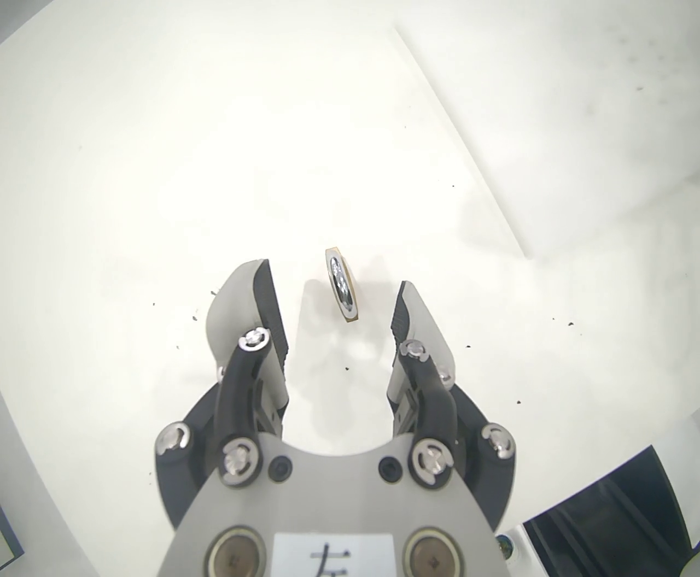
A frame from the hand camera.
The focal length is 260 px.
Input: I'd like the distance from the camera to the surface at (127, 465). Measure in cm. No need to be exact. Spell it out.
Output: twenty centimetres
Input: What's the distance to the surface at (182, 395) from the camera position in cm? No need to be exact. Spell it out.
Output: twenty centimetres
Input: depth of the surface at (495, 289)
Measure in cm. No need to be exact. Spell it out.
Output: eighteen centimetres
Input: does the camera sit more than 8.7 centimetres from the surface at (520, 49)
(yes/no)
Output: yes
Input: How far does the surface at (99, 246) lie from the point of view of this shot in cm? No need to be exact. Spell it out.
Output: twenty centimetres
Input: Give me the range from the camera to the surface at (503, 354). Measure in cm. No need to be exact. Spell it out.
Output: eighteen centimetres
